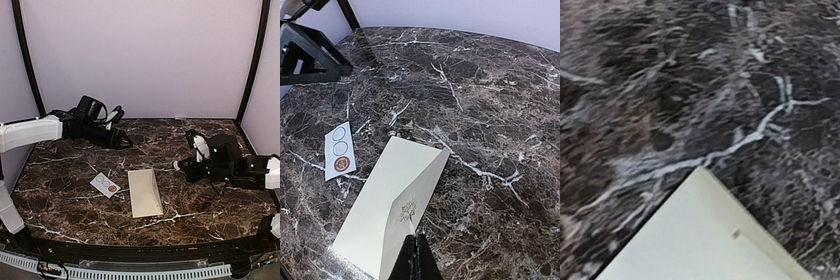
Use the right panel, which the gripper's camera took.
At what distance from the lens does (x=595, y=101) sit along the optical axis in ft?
0.85

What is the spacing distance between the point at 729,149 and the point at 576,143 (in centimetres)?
10.9

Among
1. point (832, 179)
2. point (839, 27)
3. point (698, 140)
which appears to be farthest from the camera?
point (839, 27)

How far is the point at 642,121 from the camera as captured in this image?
27.0 centimetres

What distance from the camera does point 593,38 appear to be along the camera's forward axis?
0.887ft

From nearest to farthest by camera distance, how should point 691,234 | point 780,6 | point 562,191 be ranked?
point 562,191
point 691,234
point 780,6

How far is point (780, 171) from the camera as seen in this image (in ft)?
0.98

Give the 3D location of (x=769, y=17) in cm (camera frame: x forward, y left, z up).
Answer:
(33.9, -6.1, 10.9)

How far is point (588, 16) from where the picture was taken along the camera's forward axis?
273 mm

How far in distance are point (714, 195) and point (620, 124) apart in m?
0.08

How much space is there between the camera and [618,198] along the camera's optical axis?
25.0 cm

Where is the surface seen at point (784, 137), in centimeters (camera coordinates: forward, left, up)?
(31.1, -6.8, 0.2)

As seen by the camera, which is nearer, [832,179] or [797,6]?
[832,179]

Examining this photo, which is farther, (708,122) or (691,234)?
(708,122)

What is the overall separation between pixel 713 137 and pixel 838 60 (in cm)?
16.0

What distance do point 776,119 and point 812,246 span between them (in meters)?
0.10

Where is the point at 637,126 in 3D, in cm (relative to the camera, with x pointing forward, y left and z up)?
(26.8, 4.3, 0.9)

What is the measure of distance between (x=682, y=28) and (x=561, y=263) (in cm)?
19.1

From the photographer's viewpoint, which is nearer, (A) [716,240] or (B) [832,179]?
(A) [716,240]

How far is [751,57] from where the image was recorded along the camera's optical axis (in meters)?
0.32

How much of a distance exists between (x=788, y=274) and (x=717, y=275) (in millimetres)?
55

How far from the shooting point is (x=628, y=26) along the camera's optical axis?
28.4 cm

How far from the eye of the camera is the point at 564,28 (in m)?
0.26
